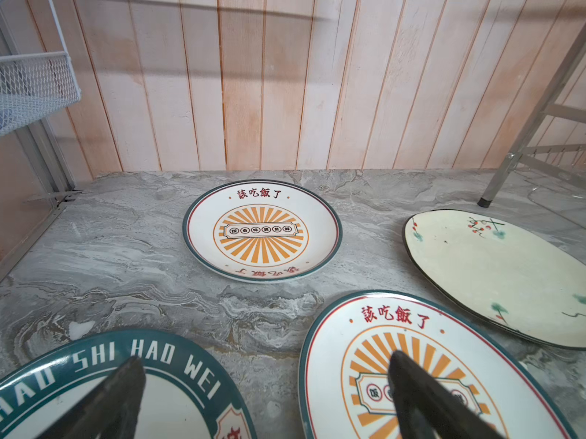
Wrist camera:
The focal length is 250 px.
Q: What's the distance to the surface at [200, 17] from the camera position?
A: around 34.7 centimeters
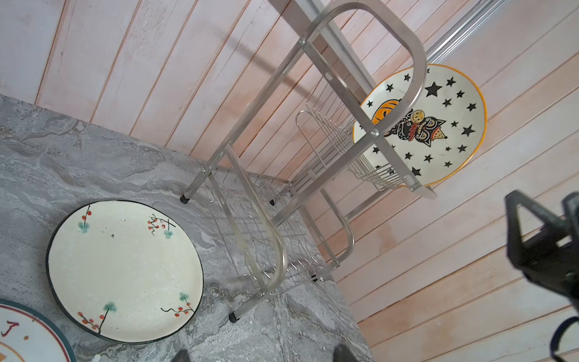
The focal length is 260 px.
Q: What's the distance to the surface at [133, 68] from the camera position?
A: around 43.8 centimeters
